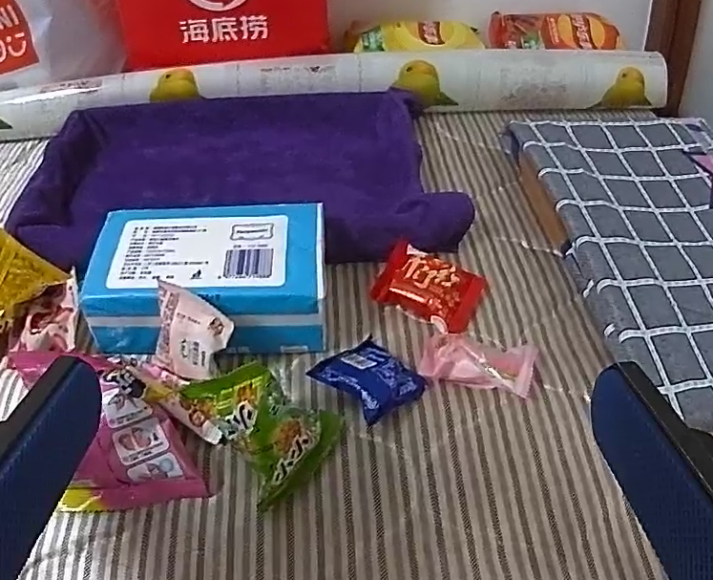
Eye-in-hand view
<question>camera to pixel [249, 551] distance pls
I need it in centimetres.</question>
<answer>29.1 cm</answer>
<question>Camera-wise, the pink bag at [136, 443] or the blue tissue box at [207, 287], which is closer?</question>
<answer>The pink bag</answer>
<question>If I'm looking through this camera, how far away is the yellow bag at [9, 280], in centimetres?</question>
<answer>36.1 cm</answer>
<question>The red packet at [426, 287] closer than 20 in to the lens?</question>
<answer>Yes</answer>
